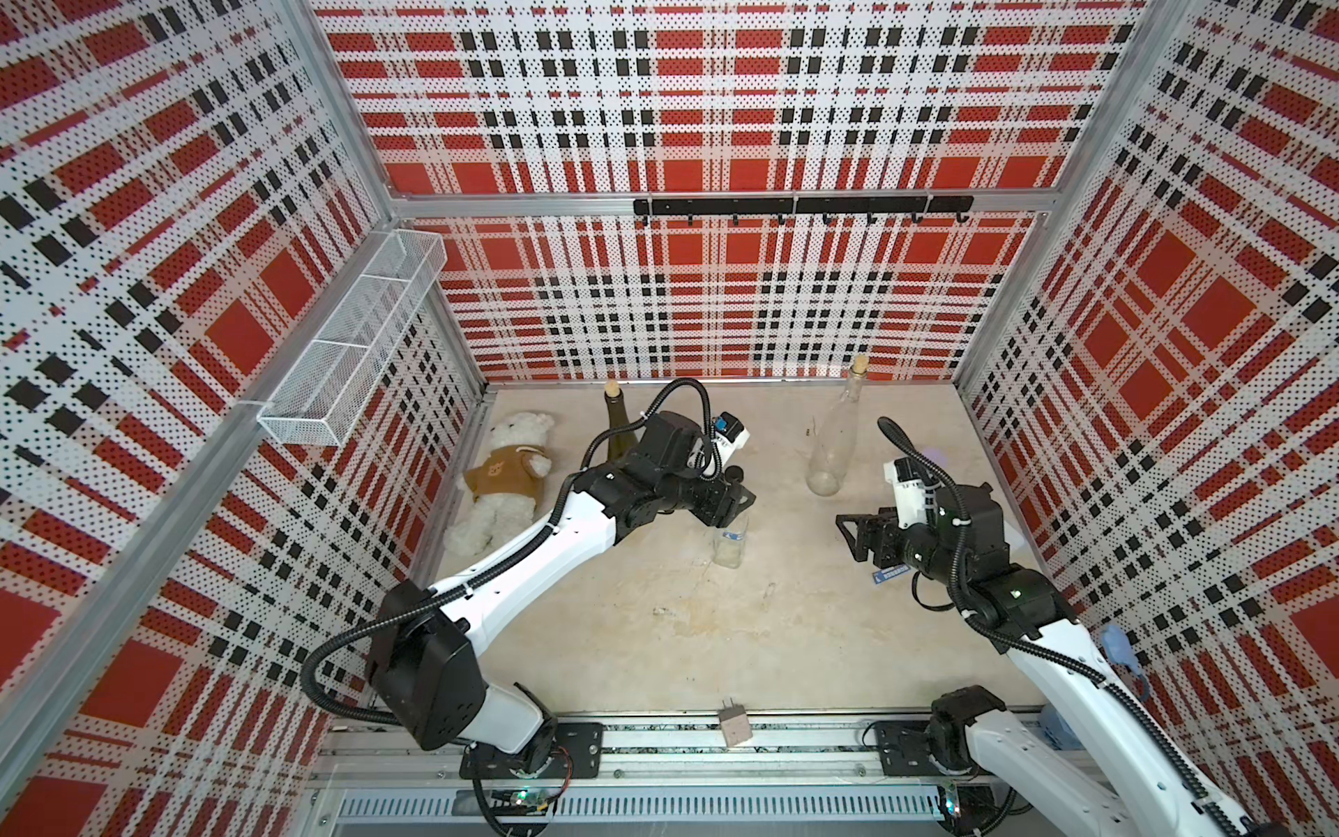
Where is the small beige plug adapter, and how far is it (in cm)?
(736, 727), 75.3 cm
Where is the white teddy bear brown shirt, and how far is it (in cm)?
(504, 489), 97.2 cm
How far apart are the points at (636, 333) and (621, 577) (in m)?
0.56
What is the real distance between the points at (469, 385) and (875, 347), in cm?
98.0
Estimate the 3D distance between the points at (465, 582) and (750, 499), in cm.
41.1
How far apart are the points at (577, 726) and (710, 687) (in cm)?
21.0
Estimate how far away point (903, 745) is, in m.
0.74
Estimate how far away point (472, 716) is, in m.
0.47
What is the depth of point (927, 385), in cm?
126.2
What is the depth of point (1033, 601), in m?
0.52
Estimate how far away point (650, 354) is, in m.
1.24
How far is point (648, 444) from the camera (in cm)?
60.6
